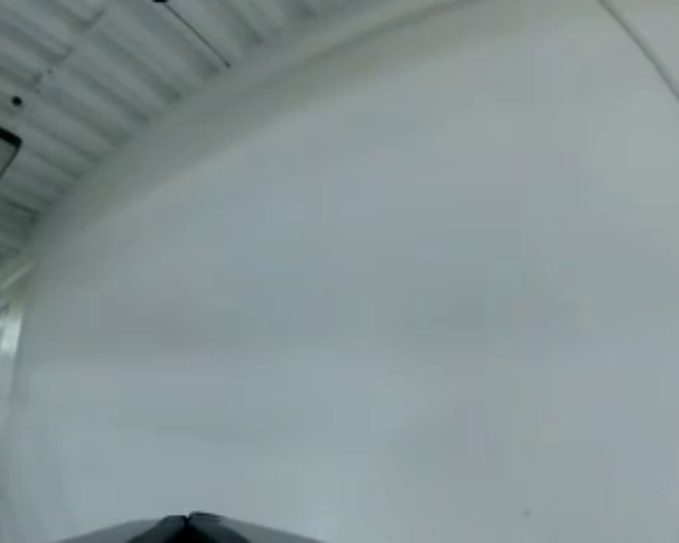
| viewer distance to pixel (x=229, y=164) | 1.2 meters |
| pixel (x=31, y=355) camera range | 1.5 meters |
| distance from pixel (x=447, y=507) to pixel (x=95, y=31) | 2.1 meters |
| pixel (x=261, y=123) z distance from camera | 1.3 meters |
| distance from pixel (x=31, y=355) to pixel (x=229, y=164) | 1.7 meters |
